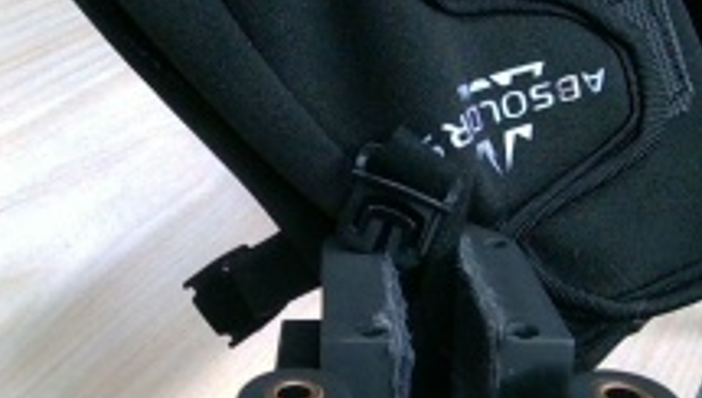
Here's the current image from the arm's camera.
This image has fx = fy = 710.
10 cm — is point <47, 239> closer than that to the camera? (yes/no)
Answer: no
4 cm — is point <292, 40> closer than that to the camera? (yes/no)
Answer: no
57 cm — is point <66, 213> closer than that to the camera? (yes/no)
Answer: yes
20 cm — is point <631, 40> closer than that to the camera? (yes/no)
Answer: yes
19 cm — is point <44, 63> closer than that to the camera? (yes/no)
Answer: no
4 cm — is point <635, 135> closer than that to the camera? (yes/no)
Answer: no
